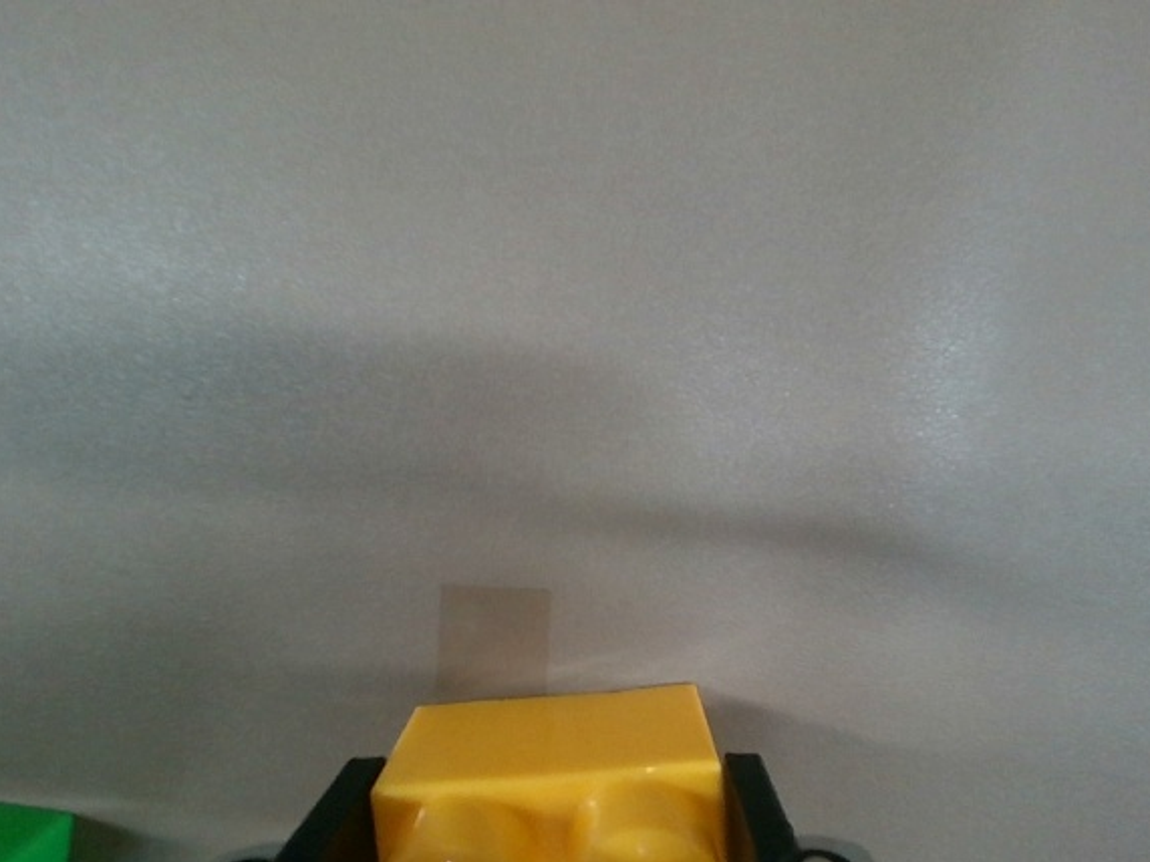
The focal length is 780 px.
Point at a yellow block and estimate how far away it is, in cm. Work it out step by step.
Position in the image: (556, 814)
Opposite edges: (377, 825), (722, 825)
Span in pixels = 722 − 377 = 345 px
Real span ≈ 6.4 cm
Distance from the camera = focal length × real span / span in pixels = 780 × 6.4 / 345 = 14.5 cm
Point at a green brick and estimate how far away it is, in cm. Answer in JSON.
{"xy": [11, 846], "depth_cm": 17.0}
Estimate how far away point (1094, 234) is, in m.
0.172
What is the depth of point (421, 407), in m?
0.171
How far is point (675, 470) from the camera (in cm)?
17.5
